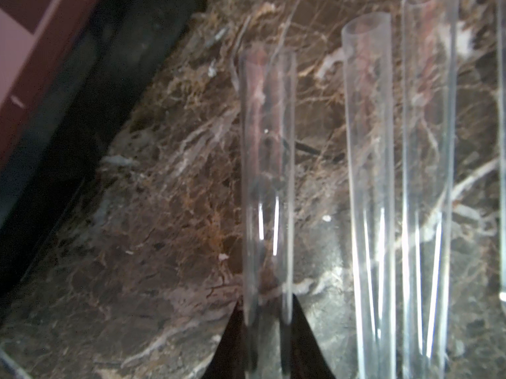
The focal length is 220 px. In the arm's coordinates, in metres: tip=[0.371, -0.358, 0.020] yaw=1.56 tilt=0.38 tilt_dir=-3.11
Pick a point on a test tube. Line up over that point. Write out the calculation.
Test tube: at (366, 34)
Where the gripper would land: (264, 300)
Gap right in the picture ≈ 0.039 m
Gap up in the picture ≈ 0.101 m
Picture right, in the arm's axes = (cos(yaw), sin(yaw)) = (cos(1.56), sin(1.56)) = (0.011, 1.000)
Picture up, in the arm's axes = (-sin(yaw), cos(yaw)) = (-1.000, 0.011)
Move = gap right × picture right + gap up × picture up = 0.039 × (0.011, 1.000) + 0.101 × (-1.000, 0.011) = (-0.101, 0.040) m
Target = tip + move = (0.371, -0.358) + (-0.101, 0.040) = (0.270, -0.318) m
Distance to move = √((-0.101)² + 0.040²) = 0.109 m
Already lined up (within 0.02 m)? 0.109 ≥ 0.02, so no
